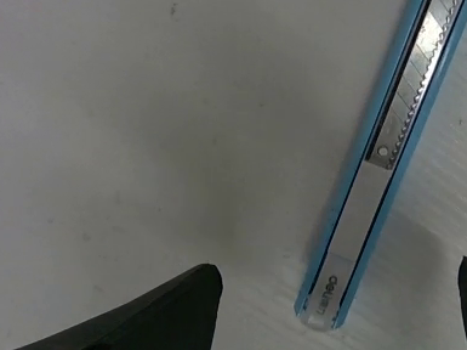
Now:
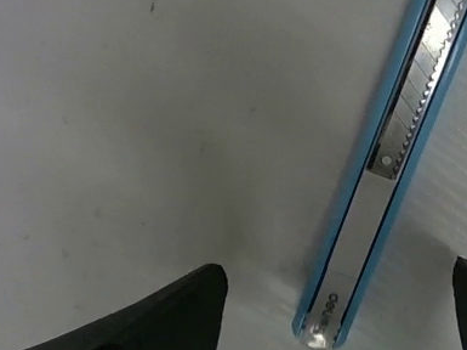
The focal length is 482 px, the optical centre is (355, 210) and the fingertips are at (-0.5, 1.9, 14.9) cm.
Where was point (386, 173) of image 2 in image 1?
[383, 163]
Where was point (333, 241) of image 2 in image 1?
[333, 226]
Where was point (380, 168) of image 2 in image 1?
[377, 158]
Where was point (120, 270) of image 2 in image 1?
[134, 256]
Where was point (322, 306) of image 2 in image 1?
[322, 288]
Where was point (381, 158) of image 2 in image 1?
[378, 150]
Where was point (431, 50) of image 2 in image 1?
[424, 51]
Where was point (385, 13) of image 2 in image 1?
[382, 18]
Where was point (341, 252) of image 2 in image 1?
[340, 236]
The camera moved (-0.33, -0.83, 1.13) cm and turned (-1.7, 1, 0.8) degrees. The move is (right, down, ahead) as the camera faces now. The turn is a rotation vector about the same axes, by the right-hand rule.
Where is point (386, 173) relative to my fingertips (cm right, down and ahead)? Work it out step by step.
Match in image 1: (383, 163)
Lens distortion: small
Corrected for the turn = (383, 163) rotated by (1.7, -1, -0.8) degrees = (374, 148)
Parallax in y = 148 - 173 = -25 px
Pixels from centre = 148 - 210 = -62 px
Depth = (focal length · move down - pixels from centre · move ahead) / parallax = (482 · (-0.83) - (-62) · 1.13) / (-25) = (-400.06 - (-70.06)) / (-25) = -330 / (-25) = 13.2 cm
Right of the camera = (x - centre x) · depth / focal length = (386 - 355) · 13.2 / 482 = 0.8 cm
Down from the camera = (y - centre y) · depth / focal length = (173 - 210) · 13.2 / 482 = -1.0 cm
From the fingertips = (right, down, depth) - fingertips = (0.8, -1.0, 13.2) - (-0.5, 1.9, 14.9) = (1.3, -2.9, -1.7) cm
Between the fingers? no
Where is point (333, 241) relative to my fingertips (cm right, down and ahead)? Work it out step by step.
Match in image 1: (333, 226)
Lens distortion: small
Corrected for the turn = (333, 226) rotated by (1.7, -1, -0.8) degrees = (325, 212)
Parallax in y = 212 - 241 = -29 px
Pixels from centre = 212 - 210 = 2 px
Depth = (focal length · move down - pixels from centre · move ahead) / parallax = (482 · (-0.83) - 2 · 1.13) / (-29) = (-400.06 - 2.26) / (-29) = -402.32 / (-29) = 13.9 cm
Right of the camera = (x - centre x) · depth / focal length = (333 - 355) · 13.9 / 482 = -0.6 cm
Down from the camera = (y - centre y) · depth / focal length = (241 - 210) · 13.9 / 482 = 0.9 cm
From the fingertips = (right, down, depth) - fingertips = (-0.6, 0.9, 13.9) - (-0.5, 1.9, 14.9) = (-0.1, -1.0, -1.0) cm
Between the fingers? maybe
